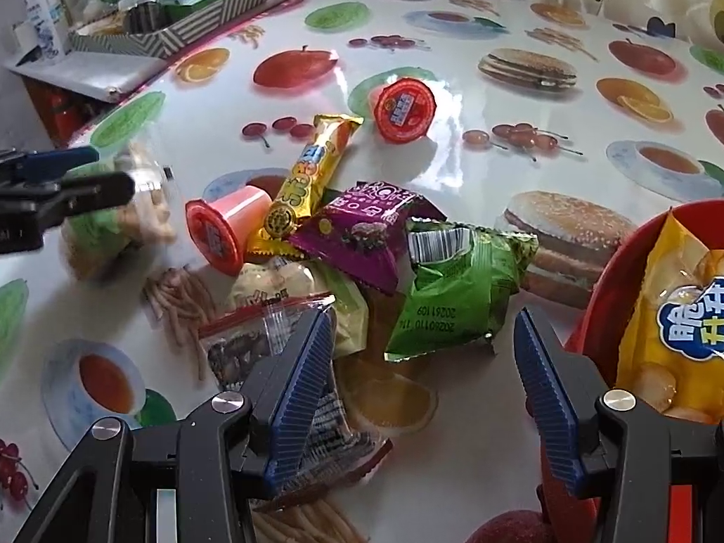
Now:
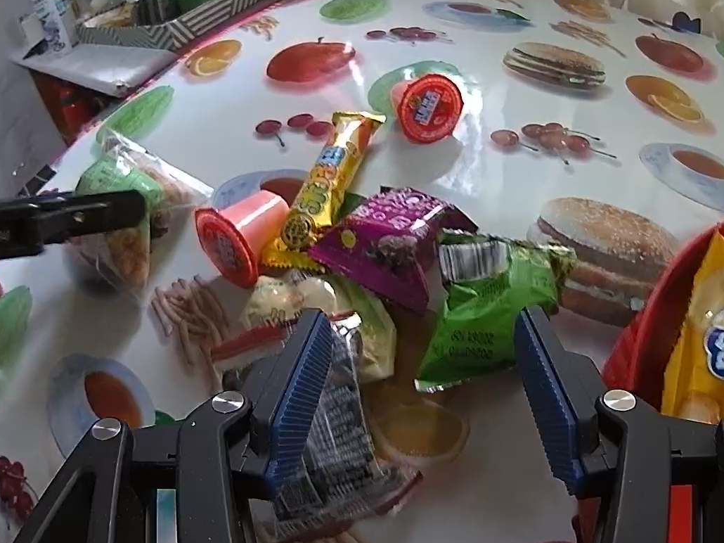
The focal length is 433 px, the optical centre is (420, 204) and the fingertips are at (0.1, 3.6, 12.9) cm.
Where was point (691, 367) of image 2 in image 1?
[644, 340]
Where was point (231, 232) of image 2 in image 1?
[218, 221]
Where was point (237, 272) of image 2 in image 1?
[223, 260]
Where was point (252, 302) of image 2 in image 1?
[237, 285]
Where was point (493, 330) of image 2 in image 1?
[455, 305]
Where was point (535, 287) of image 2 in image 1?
[495, 267]
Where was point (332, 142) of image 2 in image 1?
[312, 142]
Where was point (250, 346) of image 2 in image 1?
[234, 324]
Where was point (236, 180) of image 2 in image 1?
[223, 178]
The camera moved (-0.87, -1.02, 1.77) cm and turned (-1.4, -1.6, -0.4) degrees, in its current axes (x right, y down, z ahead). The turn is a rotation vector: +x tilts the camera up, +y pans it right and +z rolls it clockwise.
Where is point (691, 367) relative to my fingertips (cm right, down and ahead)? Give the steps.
Match in image 1: (644, 340)
Lens distortion: too large to triangulate
Depth ≈ 13.1 cm
Right of the camera ≈ 10.2 cm
Down from the camera ≈ 6.1 cm
Offset = (right, down, depth) − fingertips = (10.2, 6.1, 13.1) − (0.1, 3.6, 12.9) = (10.1, 2.5, 0.2) cm
Is that point where the fingertips would close? no
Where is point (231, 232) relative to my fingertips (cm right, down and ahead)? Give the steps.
Match in image 1: (218, 221)
Lens distortion: large, but it mostly cancels out here
Without the rotation = (218, 221) rotated by (1.4, 1.6, 0.4) degrees = (233, 209)
Parallax in y = 209 − 232 = -23 px
Pixels from centre = 209 − 204 = 5 px
Depth = (focal length × move down − pixels from centre × move ahead) / parallax = (433 × (-1.02) − 5 × 1.77) / (-23) = (-441.66 − 8.85) / (-23) = -450.51 / (-23) = 19.6 cm
Right of the camera ≈ -9.2 cm
Down from the camera ≈ 1.3 cm
Offset = (right, down, depth) − fingertips = (-9.2, 1.3, 19.6) − (0.1, 3.6, 12.9) = (-9.3, -2.3, 6.7) cm
Is that point where the fingertips would close? no
